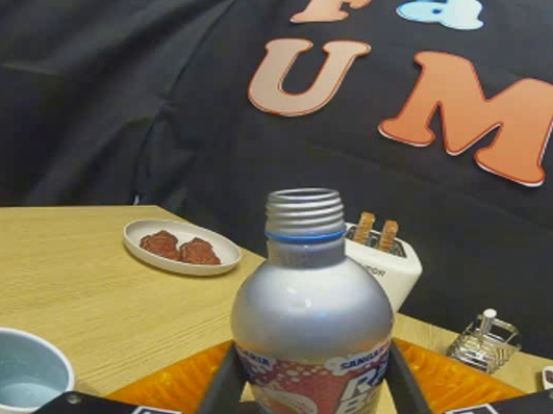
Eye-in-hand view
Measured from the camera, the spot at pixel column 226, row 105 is 33.5 inches away.
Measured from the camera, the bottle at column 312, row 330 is 4.0 inches away.
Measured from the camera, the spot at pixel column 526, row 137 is 21.7 inches away.
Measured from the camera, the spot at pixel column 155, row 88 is 32.2 inches away.
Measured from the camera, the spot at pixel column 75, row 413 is 2.6 inches away.
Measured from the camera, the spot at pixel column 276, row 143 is 32.0 inches away.
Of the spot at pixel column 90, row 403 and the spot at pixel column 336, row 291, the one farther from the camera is the spot at pixel column 336, row 291.
